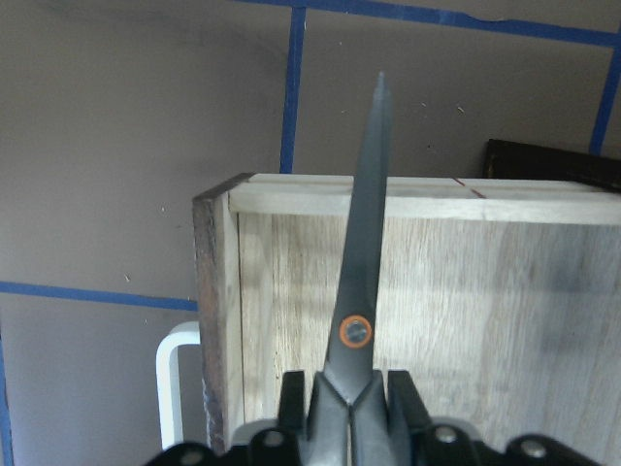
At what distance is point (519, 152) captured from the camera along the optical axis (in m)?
0.30

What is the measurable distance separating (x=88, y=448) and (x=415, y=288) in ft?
1.17

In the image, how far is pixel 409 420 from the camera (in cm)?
12.3

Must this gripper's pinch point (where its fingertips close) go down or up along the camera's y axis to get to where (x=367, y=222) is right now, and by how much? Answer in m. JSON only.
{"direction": "up", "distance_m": 0.062}

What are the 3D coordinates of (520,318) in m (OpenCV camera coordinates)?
(0.115, 0.046, 0.248)

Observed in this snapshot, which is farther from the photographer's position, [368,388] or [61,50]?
[61,50]

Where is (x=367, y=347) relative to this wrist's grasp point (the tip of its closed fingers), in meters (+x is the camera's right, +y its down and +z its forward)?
(0.006, -0.021, -0.013)

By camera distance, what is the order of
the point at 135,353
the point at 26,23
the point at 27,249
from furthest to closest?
the point at 135,353, the point at 27,249, the point at 26,23

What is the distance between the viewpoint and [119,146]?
345 millimetres

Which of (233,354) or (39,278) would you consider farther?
(39,278)

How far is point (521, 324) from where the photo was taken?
0.818ft

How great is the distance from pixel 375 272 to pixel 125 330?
30.8 cm

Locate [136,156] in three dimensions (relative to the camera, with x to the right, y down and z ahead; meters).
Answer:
(-0.135, -0.060, 0.348)

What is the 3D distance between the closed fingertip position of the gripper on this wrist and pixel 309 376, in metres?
0.11

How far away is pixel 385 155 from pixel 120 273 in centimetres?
29.6

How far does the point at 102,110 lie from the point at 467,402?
32.3cm

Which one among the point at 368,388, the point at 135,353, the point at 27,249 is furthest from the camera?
the point at 135,353

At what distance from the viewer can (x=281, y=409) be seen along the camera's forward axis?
0.13 metres

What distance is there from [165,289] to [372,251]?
0.27 meters

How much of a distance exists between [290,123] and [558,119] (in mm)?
205

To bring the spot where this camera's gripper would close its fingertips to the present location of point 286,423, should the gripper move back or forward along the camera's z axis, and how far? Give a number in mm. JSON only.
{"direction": "back", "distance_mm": 39}

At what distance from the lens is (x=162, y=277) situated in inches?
14.74

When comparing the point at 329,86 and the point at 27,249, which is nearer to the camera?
the point at 329,86

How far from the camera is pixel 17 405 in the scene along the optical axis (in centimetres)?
40.5

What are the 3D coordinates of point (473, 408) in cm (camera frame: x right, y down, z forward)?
(9.5, 10.2, 26.5)

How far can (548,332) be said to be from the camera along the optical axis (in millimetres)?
249

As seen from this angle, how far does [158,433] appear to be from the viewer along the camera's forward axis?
1.364 ft
